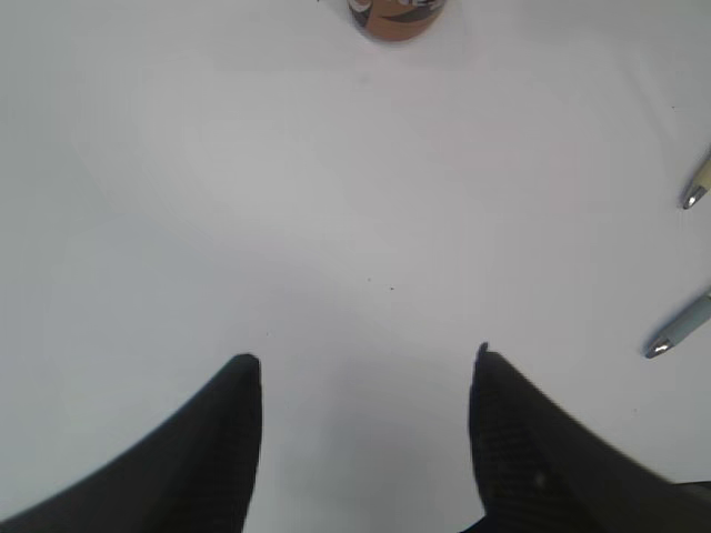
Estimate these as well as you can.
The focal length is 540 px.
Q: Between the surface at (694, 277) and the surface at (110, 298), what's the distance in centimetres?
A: Approx. 36.5 centimeters.
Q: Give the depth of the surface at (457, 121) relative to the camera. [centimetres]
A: Approx. 34.1 centimeters.
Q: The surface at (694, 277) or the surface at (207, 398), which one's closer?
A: The surface at (207, 398).
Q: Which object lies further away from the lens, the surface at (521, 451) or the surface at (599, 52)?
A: The surface at (599, 52).
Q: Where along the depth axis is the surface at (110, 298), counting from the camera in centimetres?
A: Approx. 32.3 centimeters.
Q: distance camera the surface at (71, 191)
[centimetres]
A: Approx. 32.1 centimeters.
